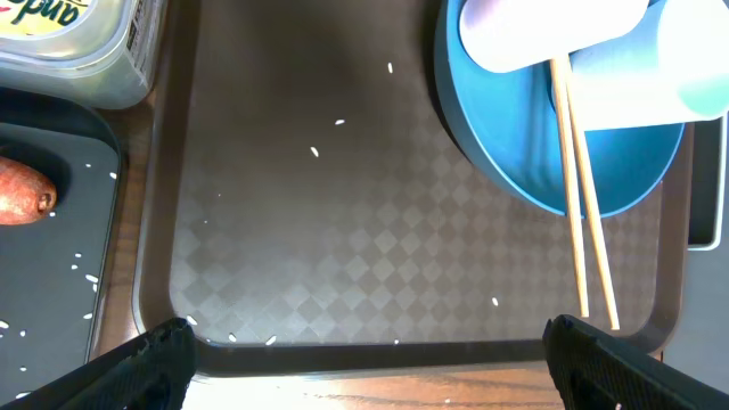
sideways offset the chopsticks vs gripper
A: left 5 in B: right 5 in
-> B: right 5 in
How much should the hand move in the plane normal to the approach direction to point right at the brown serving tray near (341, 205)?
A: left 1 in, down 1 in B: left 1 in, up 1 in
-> A: left 1 in, down 1 in
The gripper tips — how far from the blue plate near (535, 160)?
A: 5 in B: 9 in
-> B: 9 in
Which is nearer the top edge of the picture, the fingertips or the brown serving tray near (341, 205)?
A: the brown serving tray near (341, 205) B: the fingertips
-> A: the brown serving tray near (341, 205)
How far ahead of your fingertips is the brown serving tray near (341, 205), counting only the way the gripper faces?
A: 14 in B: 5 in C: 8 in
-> B: 5 in
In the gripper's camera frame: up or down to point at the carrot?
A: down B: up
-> B: up
